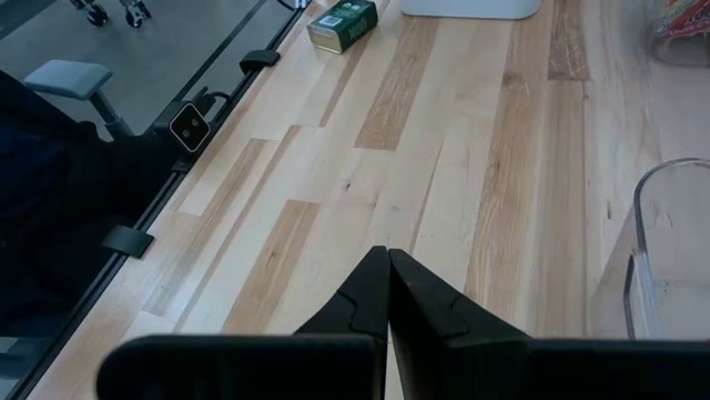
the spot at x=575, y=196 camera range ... 28.7 centimetres.
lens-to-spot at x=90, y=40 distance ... 298.2 centimetres.
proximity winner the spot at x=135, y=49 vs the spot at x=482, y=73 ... The spot at x=482, y=73.
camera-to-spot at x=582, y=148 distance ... 31.1 centimetres.
